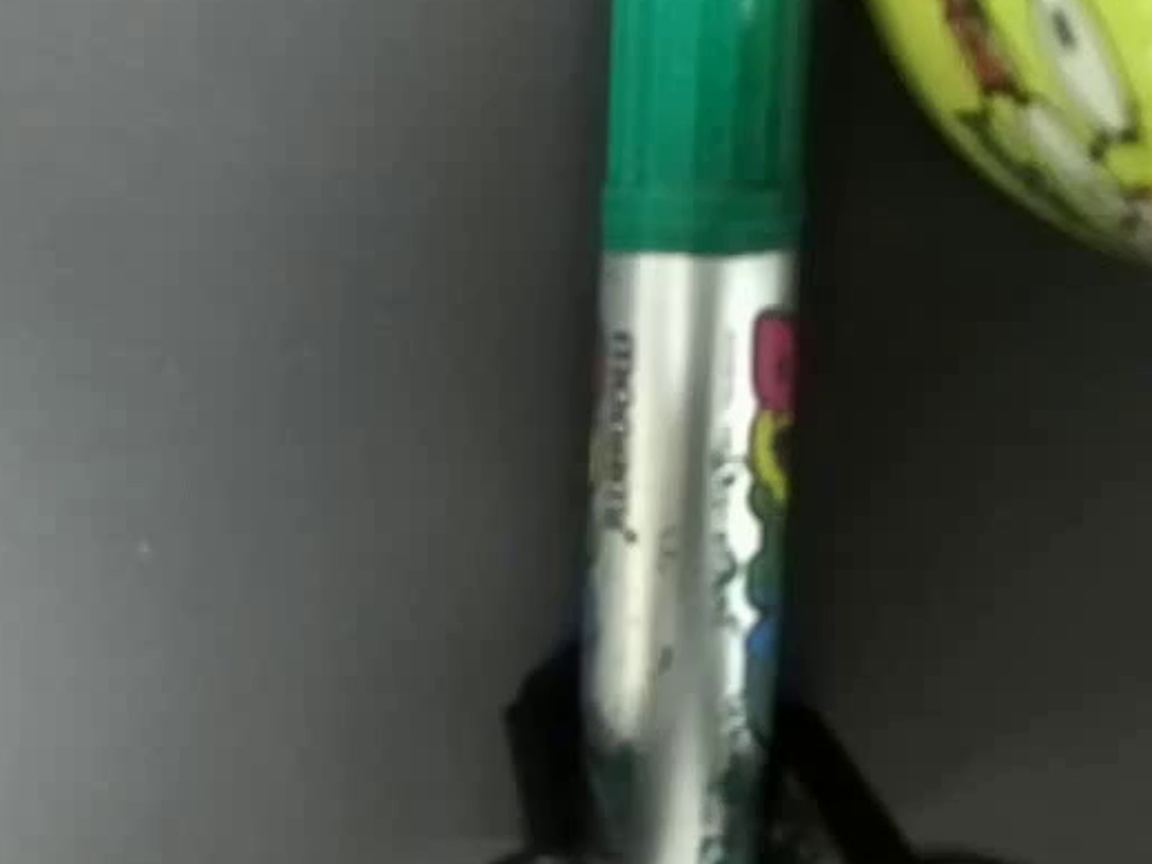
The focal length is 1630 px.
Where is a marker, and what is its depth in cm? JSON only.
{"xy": [703, 204], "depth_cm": 13.5}
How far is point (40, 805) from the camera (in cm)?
18.0
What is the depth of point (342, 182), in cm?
15.4
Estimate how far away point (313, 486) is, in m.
0.165
